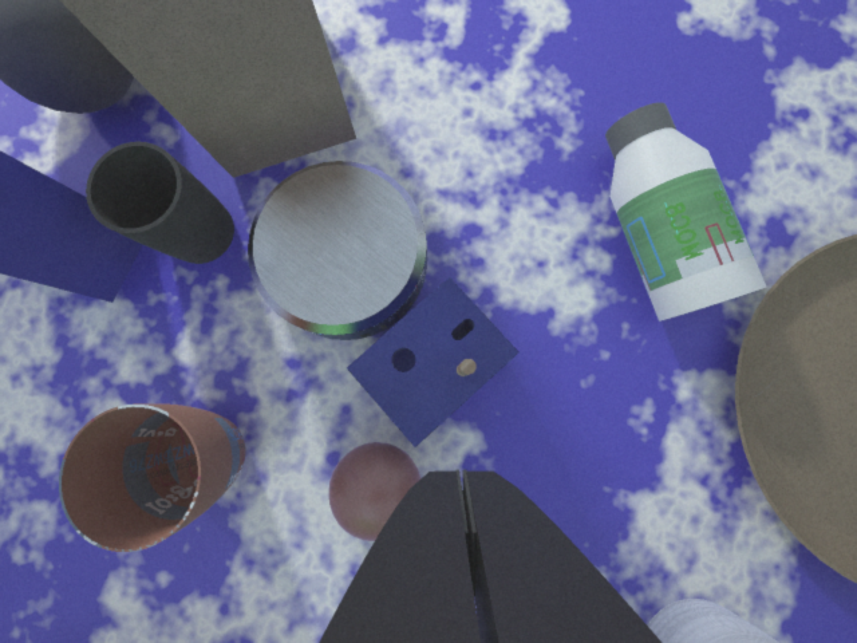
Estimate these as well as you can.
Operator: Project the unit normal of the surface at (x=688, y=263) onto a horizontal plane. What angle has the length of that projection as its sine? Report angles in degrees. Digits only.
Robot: 35
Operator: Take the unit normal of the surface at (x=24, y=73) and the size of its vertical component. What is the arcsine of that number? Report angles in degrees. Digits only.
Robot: 27
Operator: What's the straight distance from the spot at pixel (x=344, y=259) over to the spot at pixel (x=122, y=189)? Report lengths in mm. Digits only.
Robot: 108
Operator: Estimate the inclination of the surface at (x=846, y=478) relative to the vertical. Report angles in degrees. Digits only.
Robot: 90
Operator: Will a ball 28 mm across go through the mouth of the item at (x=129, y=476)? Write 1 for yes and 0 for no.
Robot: 1
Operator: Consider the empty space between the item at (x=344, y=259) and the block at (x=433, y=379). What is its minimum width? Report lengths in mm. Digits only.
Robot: 6
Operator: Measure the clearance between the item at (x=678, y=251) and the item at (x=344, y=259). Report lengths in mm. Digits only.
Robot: 96
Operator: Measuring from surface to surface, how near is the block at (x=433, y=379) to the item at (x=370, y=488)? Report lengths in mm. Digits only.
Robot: 7
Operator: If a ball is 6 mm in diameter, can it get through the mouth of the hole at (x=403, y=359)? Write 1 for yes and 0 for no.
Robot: 1
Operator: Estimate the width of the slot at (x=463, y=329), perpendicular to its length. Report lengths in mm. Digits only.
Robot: 6
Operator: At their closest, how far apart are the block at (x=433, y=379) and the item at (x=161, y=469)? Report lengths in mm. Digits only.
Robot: 62
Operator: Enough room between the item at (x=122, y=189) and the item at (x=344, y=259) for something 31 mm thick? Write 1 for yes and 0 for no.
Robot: 0
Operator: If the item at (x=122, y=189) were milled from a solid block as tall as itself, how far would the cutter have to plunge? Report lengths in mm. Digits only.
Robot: 53
